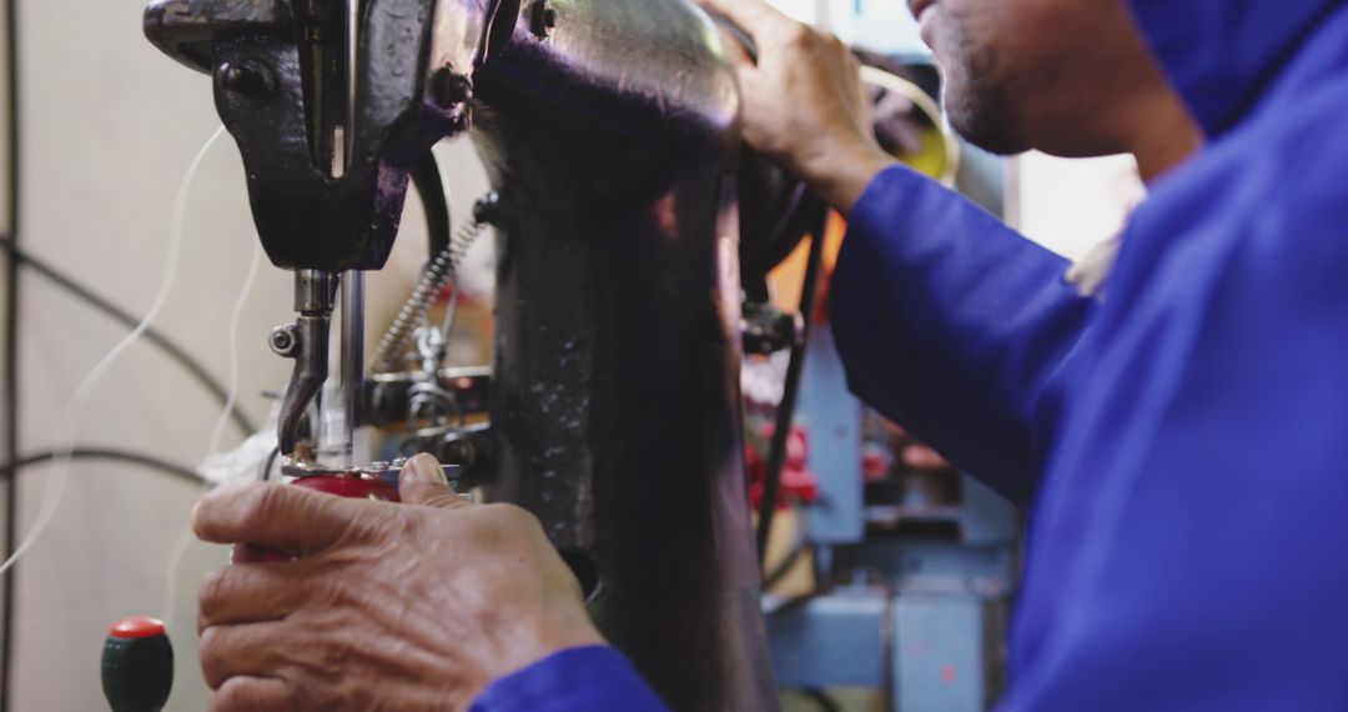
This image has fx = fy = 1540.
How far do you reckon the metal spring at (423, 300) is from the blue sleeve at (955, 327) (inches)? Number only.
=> 10.4
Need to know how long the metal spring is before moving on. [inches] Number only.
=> 3.5
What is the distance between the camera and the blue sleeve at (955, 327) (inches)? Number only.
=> 30.4
